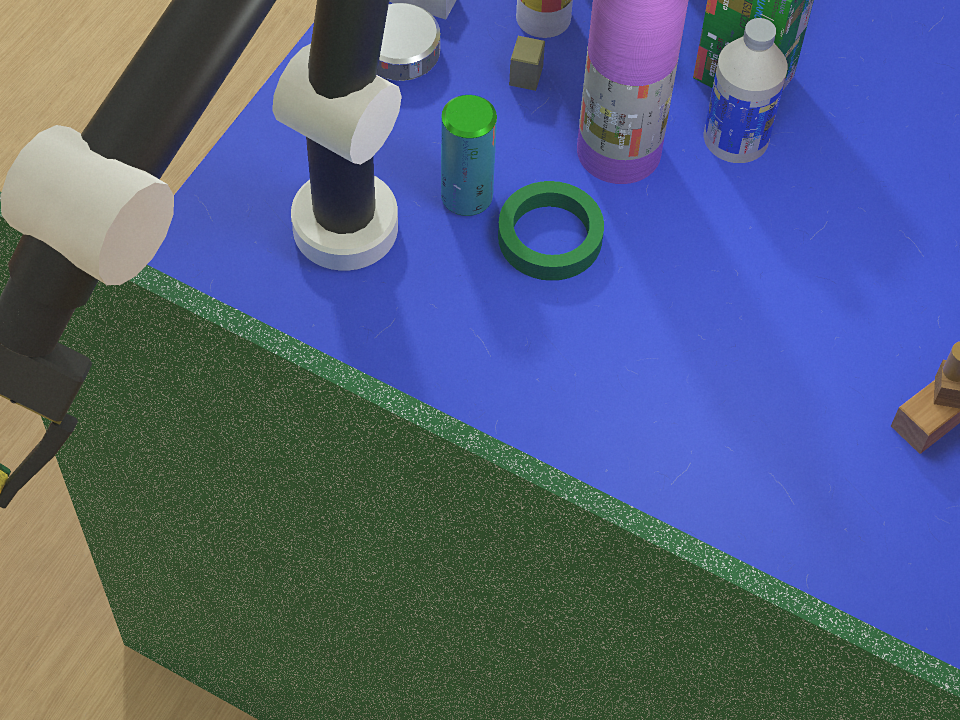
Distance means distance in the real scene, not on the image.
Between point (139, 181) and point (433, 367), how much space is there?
1.865ft

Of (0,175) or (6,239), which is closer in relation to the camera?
(6,239)

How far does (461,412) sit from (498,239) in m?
0.202

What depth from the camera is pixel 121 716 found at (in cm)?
228.9

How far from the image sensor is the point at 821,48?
1986 millimetres

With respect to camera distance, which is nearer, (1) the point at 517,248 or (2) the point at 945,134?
(1) the point at 517,248

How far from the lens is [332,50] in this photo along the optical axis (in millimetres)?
1603

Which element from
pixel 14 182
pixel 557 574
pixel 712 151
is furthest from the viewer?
pixel 712 151

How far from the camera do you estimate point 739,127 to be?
6.080 feet

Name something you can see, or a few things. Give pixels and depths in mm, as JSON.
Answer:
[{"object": "can", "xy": [468, 154], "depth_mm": 1768}]

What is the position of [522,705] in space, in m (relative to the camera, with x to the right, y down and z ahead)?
(0.041, 0.334, 1.777)

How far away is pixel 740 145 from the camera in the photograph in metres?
1.877

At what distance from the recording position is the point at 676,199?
187.6cm

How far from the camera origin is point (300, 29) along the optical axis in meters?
2.881

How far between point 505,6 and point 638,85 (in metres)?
0.309

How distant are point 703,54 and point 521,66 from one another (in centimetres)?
19.1

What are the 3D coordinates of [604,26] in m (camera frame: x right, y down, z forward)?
(0.115, -0.309, 1.705)

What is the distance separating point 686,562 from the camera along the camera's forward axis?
1.368 metres
